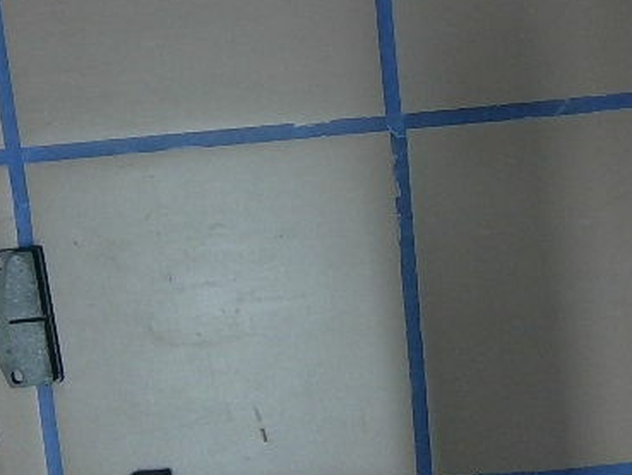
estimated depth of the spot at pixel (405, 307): 50.9 cm
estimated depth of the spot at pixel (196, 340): 51.9 cm
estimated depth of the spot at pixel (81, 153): 50.2 cm
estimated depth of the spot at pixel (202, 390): 52.5 cm
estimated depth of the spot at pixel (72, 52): 49.1 cm
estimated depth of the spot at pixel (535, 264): 50.1 cm
